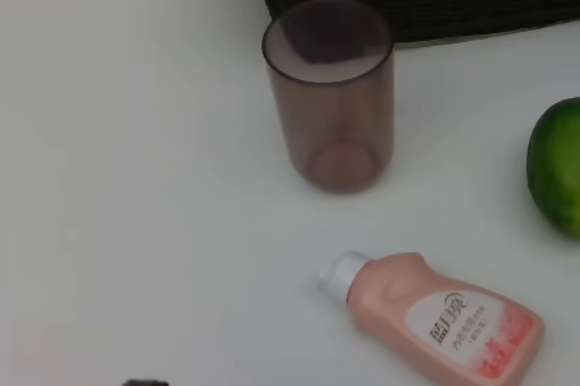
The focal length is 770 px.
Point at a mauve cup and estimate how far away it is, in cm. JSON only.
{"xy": [329, 93], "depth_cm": 38.8}
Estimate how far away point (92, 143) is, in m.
0.489
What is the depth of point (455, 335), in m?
0.374
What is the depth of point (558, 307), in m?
0.420
